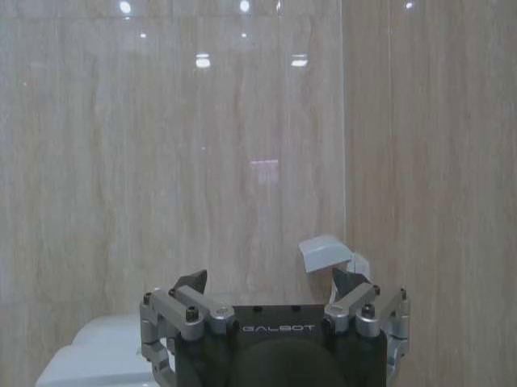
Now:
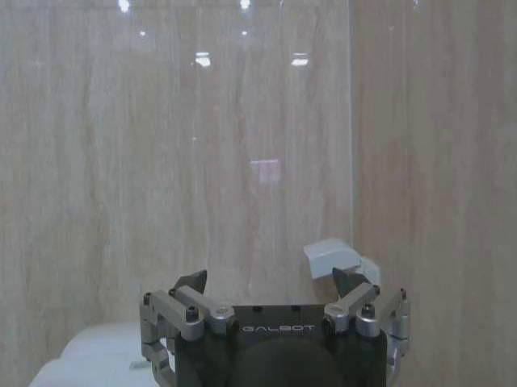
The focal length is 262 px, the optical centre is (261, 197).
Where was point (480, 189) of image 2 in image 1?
[452, 187]
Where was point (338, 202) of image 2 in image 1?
[331, 201]
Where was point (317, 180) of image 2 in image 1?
[312, 180]
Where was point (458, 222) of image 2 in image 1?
[435, 218]
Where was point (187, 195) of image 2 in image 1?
[189, 194]
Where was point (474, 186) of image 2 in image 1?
[448, 185]
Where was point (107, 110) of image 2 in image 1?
[112, 114]
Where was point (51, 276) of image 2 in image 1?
[60, 271]
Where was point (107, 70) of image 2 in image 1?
[112, 76]
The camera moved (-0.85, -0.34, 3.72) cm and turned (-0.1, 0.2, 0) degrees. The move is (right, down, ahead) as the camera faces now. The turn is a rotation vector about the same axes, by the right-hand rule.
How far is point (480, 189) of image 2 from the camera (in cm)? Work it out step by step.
Match in image 1: (452, 187)
Lens distortion: small
Corrected for the turn = (452, 187) rotated by (0.1, -0.2, 0) degrees = (451, 187)
Disparity in x = 451 - 480 = -29 px
Pixels from centre = 451 - 261 = 190 px
Depth = (focal length × move right - pixels from centre × move ahead) / disparity = (262 × (-0.85) - 190 × 3.72) / (-29) = (-222.7 - 706.8) / (-29) = -929.5 / (-29) = 32.1 cm
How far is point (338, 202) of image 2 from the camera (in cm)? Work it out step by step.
Match in image 1: (331, 201)
Lens distortion: small
Corrected for the turn = (331, 201) rotated by (0.1, -0.2, 0) degrees = (330, 201)
Disparity in x = 330 - 338 = -8 px, too small to triangulate
Depth by eye ≈ 68.3 cm
